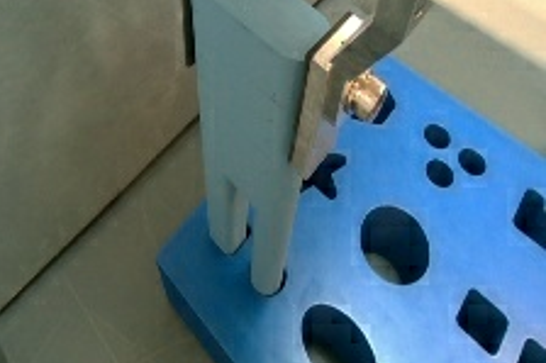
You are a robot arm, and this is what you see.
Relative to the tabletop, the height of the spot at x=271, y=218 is 122 millimetres.
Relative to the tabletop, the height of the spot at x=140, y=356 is 0 millimetres.
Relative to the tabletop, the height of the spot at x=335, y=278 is 48 millimetres.
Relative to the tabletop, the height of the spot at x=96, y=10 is 87 millimetres.
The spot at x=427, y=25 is 0 millimetres above the tabletop.
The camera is 267 millimetres above the tabletop.
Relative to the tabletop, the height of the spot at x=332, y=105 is 182 millimetres.
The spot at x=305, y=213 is 48 millimetres above the tabletop.
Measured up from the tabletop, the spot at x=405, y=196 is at 48 millimetres.
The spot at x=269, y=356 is 48 millimetres above the tabletop.
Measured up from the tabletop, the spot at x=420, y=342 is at 48 millimetres.
